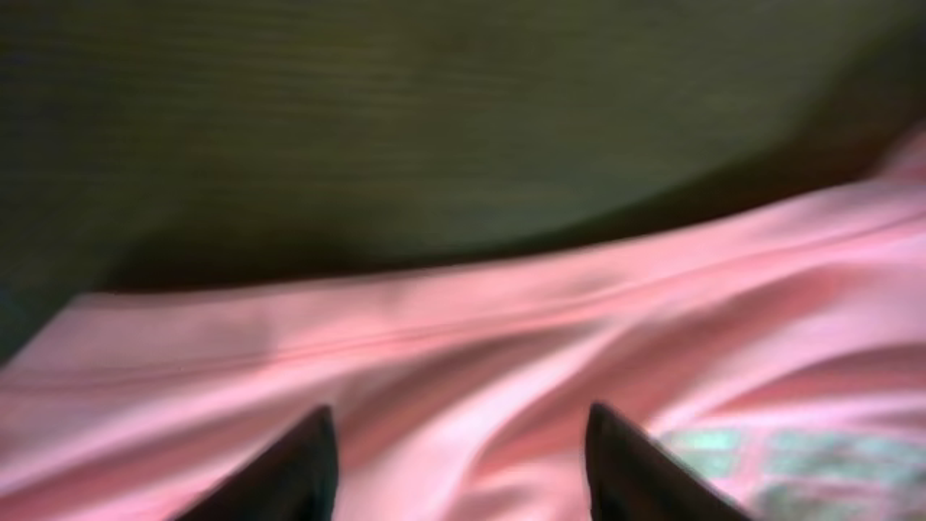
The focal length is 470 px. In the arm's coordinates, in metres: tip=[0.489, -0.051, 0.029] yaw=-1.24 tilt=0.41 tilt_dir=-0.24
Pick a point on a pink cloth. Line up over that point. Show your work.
Pink cloth: pixel (734, 324)
Going straight down, the gripper lands at: (427, 362)
Gap right in the image: about 0.106 m
Gap up in the image: about 0.006 m
Image right, in the arm's axes = (cos(yaw), sin(yaw)) = (cos(-1.24), sin(-1.24)) = (0.325, -0.946)
Image up, in the arm's axes = (-sin(yaw), cos(yaw)) = (0.946, 0.325)
Move = gap right * image right + gap up * image up = 0.106 * (0.325, -0.946) + 0.006 * (0.946, 0.325) = (0.040, -0.098) m
Goal = tip + move = (0.489, -0.051) + (0.040, -0.098) = (0.529, -0.149) m
Length of the move = sqrt(0.040^2 + (-0.098)^2) = 0.106 m
Lined up already (within 0.02 m)? 0.106 >= 0.02, so no
